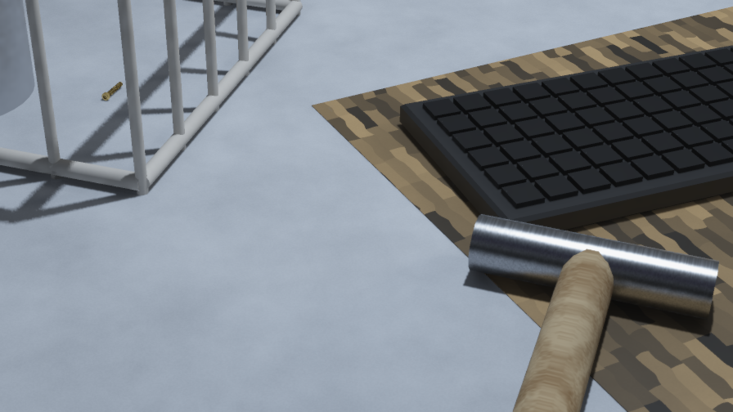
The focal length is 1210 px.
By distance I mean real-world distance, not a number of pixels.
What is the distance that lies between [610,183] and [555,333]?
0.138 metres

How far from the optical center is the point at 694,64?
2.379 feet

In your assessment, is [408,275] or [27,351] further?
[408,275]

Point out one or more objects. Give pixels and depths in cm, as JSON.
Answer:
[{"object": "hammer", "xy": [583, 296], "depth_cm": 51.7}]

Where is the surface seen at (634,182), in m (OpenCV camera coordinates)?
(0.137, -0.012, 0.616)

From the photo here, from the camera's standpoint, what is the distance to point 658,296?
1.763 ft

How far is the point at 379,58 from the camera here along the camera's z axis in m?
0.764

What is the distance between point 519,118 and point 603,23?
184 mm

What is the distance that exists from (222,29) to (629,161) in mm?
299

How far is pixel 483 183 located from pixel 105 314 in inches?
7.85

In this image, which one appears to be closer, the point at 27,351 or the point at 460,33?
the point at 27,351

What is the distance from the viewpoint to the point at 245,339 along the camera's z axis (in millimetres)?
529

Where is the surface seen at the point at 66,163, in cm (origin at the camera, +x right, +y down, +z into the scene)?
(-15.6, -2.2, 63.0)

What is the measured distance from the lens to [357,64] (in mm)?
756

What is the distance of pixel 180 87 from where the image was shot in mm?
643

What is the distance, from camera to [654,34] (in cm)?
80.0

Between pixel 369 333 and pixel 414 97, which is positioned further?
pixel 414 97

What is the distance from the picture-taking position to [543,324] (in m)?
0.510
